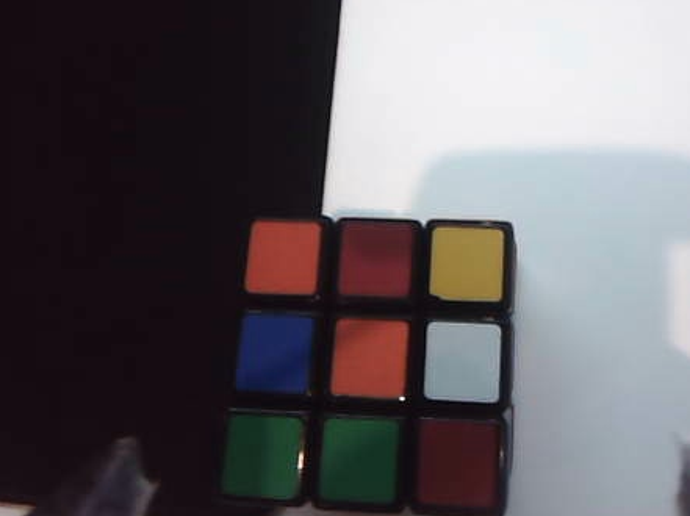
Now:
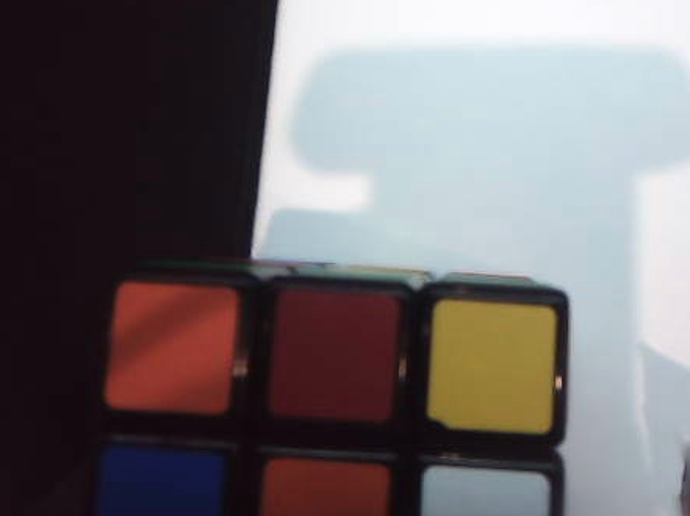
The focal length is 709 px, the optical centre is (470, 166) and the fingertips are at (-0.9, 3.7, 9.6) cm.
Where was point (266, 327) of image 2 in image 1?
[337, 247]
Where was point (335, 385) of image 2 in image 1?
[376, 277]
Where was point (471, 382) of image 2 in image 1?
[455, 273]
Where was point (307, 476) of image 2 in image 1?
[360, 329]
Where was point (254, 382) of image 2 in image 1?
[330, 277]
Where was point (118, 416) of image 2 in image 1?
[253, 297]
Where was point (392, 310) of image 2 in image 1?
[408, 234]
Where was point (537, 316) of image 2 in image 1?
[492, 233]
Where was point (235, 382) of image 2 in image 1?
[319, 277]
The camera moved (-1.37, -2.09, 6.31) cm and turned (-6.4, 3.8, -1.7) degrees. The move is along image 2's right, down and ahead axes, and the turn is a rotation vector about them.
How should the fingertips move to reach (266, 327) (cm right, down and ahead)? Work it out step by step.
Same point in image 1: (337, 247)
Lens distortion: small
Corrected for the turn = (337, 247) rotated by (6.4, -3.8, 1.7) degrees = (287, 163)
Parallax in y = 163 − 327 = -164 px
Pixels from centre = 163 − 166 = -3 px
Depth = (focal length × move down − pixels from centre × move ahead) / parallax = (709 × (-2.09) − (-3) × 6.31) / (-164) = (-1481.81 − (-18.93)) / (-164) = -1462.88 / (-164) = 8.9 cm
Right of the camera = (x − centre x) × depth / focal length = (266 − 470) × 8.9 / 709 = -2.6 cm
Down from the camera = (y − centre y) × depth / focal length = (327 − 166) × 8.9 / 709 = 2.0 cm
From the fingertips = (right, down, depth) − fingertips = (-2.6, 2.0, 8.9) − (-0.9, 3.7, 9.6) = (-1.7, -1.7, -0.7) cm
Would the fingertips close on that exact spot? maybe
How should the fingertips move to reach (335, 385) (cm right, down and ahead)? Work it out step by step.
Same point in image 1: (376, 277)
Lens distortion: small
Corrected for the turn = (376, 277) rotated by (6.4, -3.8, 1.7) degrees = (327, 194)
Parallax in y = 194 − 385 = -191 px
Pixels from centre = 194 − 166 = 28 px
Depth = (focal length × move down − pixels from centre × move ahead) / parallax = (709 × (-2.09) − 28 × 6.31) / (-191) = (-1481.81 − 176.68) / (-191) = -1658.49 / (-191) = 8.7 cm
Right of the camera = (x − centre x) × depth / focal length = (335 − 470) × 8.7 / 709 = -1.7 cm
Down from the camera = (y − centre y) × depth / focal length = (385 − 166) × 8.7 / 709 = 2.7 cm
From the fingertips = (right, down, depth) − fingertips = (-1.7, 2.7, 8.7) − (-0.9, 3.7, 9.6) = (-0.8, -1.0, -0.9) cm
Would the fingertips close on that exact spot? maybe
